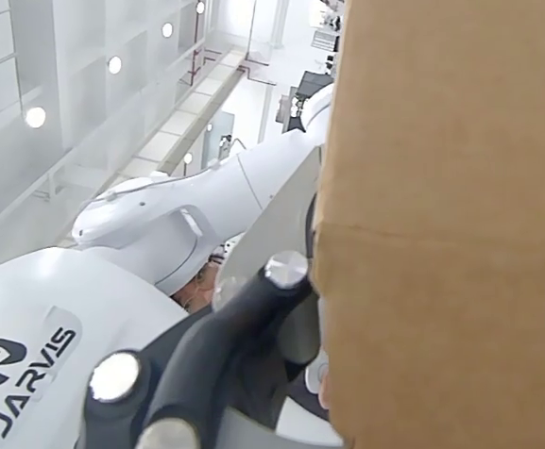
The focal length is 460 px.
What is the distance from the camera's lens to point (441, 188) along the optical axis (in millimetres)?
66

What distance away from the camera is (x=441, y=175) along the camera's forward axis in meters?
0.067

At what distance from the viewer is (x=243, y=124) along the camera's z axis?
23.220 feet

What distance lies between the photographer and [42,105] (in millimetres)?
5697

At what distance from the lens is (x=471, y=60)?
0.262 feet

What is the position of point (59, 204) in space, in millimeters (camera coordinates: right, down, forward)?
(-2673, -301, 6227)

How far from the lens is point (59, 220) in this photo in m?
6.272

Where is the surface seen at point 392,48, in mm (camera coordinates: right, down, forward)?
(23, -36, 85)

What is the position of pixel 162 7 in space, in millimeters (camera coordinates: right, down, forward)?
(-1777, -3398, 6919)

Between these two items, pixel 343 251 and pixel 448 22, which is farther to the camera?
pixel 448 22

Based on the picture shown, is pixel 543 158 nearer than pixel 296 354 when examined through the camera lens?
Yes

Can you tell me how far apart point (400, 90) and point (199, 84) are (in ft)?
26.047

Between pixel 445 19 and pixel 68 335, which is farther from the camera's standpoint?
pixel 68 335

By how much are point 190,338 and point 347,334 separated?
0.029 metres

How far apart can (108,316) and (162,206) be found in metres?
0.192

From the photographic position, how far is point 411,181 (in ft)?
0.221

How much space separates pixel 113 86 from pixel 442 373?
7.280 m

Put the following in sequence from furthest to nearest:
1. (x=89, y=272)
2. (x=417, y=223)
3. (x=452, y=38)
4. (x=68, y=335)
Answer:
(x=89, y=272)
(x=68, y=335)
(x=452, y=38)
(x=417, y=223)

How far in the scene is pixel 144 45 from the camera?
692.5cm

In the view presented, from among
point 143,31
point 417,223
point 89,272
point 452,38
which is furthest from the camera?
point 143,31

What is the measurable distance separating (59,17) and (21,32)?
434 millimetres

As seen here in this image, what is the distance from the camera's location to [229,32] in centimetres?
754.7

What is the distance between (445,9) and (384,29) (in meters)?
0.016
